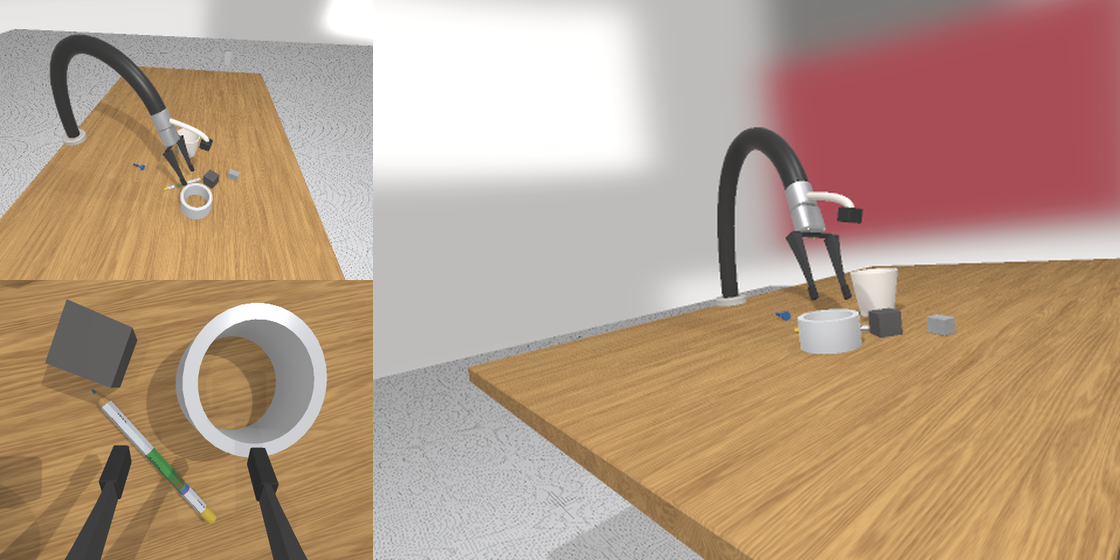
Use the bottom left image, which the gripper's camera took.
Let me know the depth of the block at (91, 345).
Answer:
Around 13.5 centimetres
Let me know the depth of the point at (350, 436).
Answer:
Around 21.0 centimetres
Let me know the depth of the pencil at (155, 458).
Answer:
Around 17.9 centimetres
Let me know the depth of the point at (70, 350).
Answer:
Around 13.4 centimetres
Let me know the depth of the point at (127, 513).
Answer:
Around 19.2 centimetres
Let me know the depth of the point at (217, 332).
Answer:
Around 13.3 centimetres
